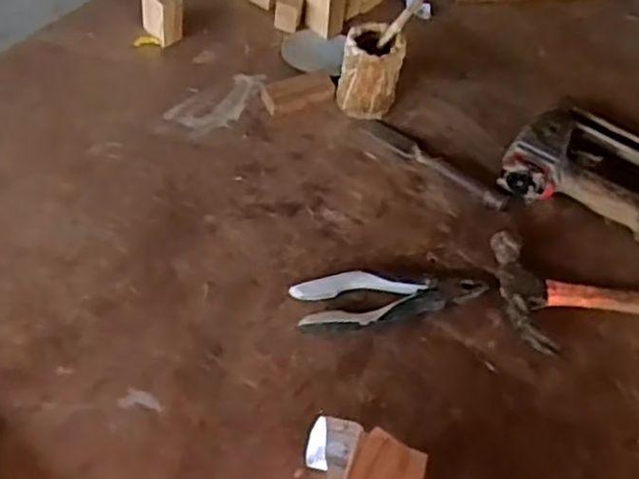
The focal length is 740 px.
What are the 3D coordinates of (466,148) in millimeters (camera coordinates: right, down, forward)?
(168, -104, 847)

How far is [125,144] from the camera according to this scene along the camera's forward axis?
0.792 meters

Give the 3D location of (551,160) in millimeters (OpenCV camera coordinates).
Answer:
(245, -84, 780)

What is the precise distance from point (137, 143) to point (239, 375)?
29.1cm

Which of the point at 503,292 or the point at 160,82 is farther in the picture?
the point at 160,82

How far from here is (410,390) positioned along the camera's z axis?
684 mm

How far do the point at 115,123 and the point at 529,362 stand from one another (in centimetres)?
49.8

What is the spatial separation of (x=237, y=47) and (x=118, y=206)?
26.6cm

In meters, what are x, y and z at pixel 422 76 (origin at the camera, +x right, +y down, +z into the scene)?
(0.126, -0.201, 0.910)

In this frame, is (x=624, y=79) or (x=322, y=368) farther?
(x=624, y=79)

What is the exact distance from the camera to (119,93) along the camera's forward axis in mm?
828

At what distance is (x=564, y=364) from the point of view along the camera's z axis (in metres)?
0.702

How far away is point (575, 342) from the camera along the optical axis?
0.720 meters

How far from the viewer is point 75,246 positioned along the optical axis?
71.5cm

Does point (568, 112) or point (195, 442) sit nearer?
point (195, 442)

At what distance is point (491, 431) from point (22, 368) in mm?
422

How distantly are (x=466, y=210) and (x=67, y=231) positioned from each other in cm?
41.3

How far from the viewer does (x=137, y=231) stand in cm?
73.7

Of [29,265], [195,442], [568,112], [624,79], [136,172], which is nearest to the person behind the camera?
[195,442]

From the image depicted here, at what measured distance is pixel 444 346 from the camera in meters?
0.708

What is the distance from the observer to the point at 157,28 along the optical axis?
864 millimetres

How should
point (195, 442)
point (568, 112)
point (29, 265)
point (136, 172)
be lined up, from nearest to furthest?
point (195, 442) < point (29, 265) < point (136, 172) < point (568, 112)

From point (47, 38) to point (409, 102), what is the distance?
0.435 m
